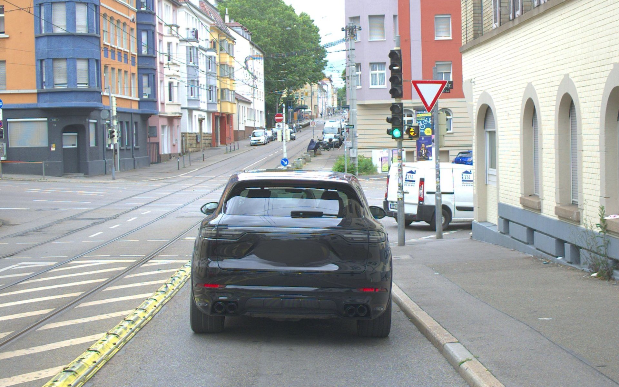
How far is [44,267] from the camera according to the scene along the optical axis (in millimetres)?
19053

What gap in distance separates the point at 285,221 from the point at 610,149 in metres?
6.64

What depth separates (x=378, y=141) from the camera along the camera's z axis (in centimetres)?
7878

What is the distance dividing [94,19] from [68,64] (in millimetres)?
3110

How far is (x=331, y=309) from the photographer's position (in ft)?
32.4

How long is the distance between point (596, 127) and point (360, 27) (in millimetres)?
64029

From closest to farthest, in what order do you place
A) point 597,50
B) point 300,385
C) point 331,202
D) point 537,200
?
1. point 300,385
2. point 331,202
3. point 597,50
4. point 537,200

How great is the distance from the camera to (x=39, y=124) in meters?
67.0

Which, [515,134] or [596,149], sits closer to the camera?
[596,149]

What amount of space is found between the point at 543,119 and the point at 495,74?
4.07 metres

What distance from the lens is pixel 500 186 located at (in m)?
24.7

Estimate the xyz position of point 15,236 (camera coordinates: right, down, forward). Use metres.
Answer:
(-7.27, 1.16, 27.53)

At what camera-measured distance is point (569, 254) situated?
1762 centimetres

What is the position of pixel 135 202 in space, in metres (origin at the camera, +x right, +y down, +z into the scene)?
(-6.76, 0.48, 43.39)

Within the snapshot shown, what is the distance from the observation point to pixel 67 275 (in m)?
17.8

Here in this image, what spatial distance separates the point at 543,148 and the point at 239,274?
1133 centimetres

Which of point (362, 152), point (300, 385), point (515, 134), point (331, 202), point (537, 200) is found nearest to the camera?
point (300, 385)

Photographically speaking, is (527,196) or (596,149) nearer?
(596,149)

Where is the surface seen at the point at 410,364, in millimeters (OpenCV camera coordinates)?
(897, 1511, 9630)

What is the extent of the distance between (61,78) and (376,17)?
23.6 m

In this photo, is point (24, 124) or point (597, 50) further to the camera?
point (24, 124)

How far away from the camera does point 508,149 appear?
22.3 metres

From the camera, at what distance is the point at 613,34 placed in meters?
14.8
